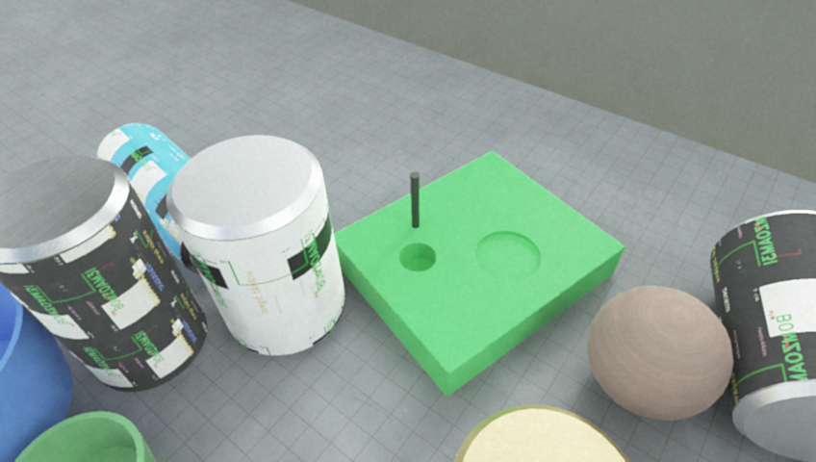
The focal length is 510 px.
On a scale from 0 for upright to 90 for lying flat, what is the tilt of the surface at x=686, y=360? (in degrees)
53
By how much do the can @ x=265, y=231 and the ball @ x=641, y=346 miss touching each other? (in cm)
14.1
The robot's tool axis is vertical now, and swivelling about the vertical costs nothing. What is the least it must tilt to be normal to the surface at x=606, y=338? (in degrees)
63
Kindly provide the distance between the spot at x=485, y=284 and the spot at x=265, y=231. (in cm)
13.6
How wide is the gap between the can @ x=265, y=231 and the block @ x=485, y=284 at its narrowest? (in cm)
0.6
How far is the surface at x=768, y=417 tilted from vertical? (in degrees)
0
